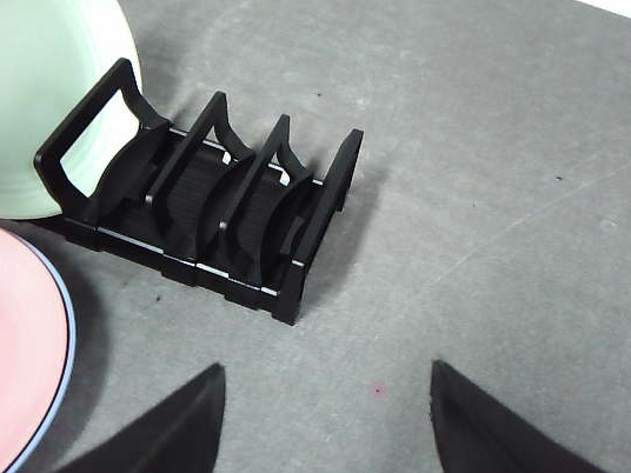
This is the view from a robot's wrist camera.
- Nudging the pink plate near <7, 360> so it sits nearer the image's vertical centre line means moving it which way, right or left?
- Right
- Suppose a robot must pull the pink plate near <7, 360>, not push it, so it ends up further off-centre in the image. Which side of the pink plate near <7, 360> should the gripper hold, left or right?
- Left
